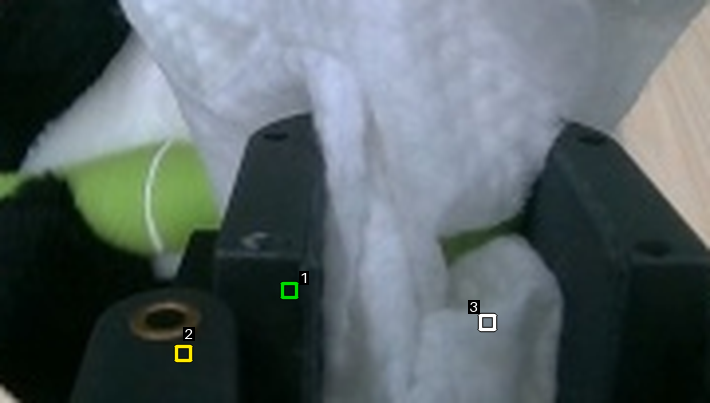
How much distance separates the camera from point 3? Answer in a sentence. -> It's roughly 9.1 centimetres from the lens.
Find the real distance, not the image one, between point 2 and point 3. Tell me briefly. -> Best guess: 3.7 centimetres.
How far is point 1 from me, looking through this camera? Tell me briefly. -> 7.5 centimetres, roughly.
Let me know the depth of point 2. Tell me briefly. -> 6.6 centimetres, roughly.
